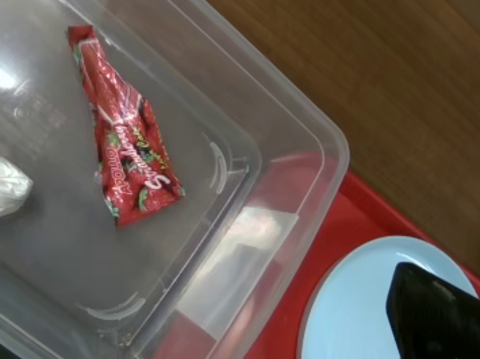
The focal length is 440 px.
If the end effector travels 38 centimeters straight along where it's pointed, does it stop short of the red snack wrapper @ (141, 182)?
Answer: nope
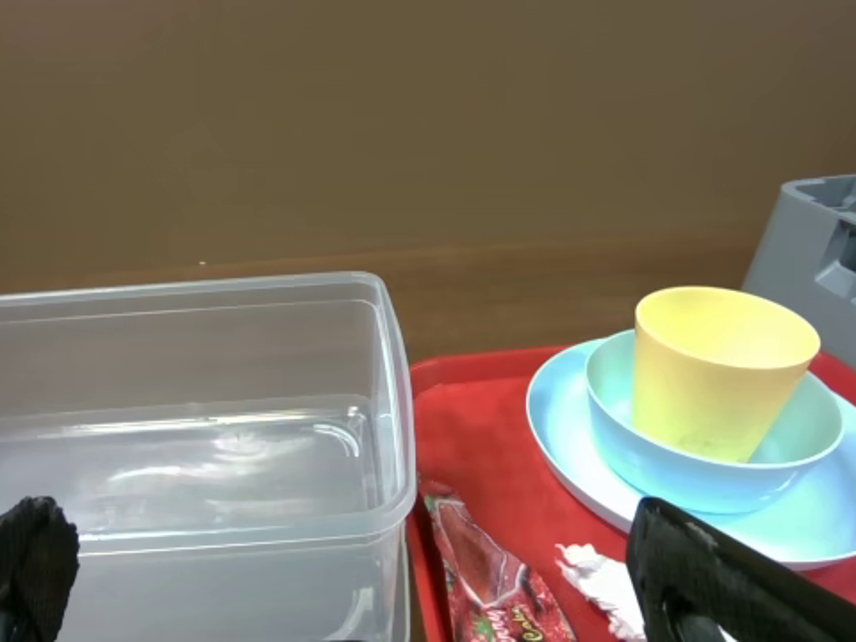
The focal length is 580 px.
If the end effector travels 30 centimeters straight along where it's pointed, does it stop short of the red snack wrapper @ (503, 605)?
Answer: nope
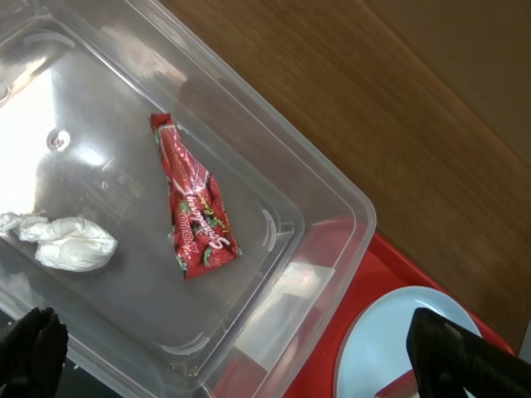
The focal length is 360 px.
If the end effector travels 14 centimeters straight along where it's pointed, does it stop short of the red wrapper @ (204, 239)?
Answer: yep
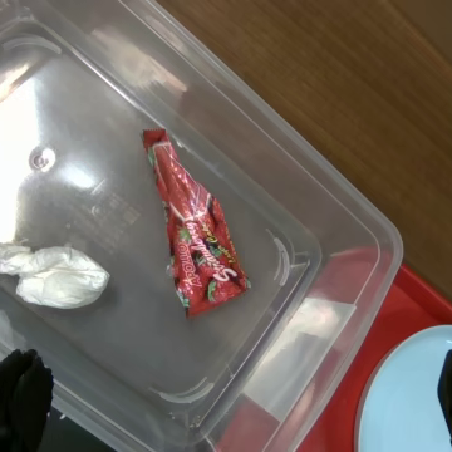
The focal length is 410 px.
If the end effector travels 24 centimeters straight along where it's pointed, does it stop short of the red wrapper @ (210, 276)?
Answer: nope
